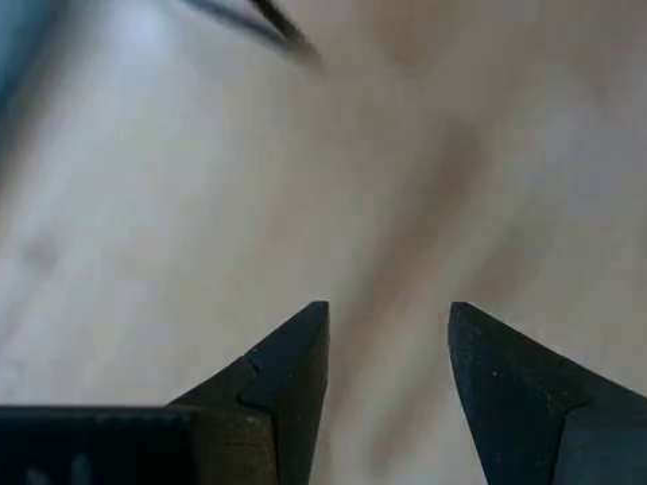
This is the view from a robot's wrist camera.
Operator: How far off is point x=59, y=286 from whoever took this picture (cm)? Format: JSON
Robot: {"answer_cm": 36.3}
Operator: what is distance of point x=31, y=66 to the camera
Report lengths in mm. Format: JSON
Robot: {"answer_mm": 379}
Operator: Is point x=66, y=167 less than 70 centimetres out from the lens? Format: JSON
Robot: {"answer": true}
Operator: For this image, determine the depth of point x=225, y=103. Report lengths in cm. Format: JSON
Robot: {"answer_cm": 32.5}
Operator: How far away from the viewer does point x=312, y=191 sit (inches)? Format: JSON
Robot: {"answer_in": 11.9}
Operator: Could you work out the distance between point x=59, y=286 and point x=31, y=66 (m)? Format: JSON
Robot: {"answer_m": 0.185}
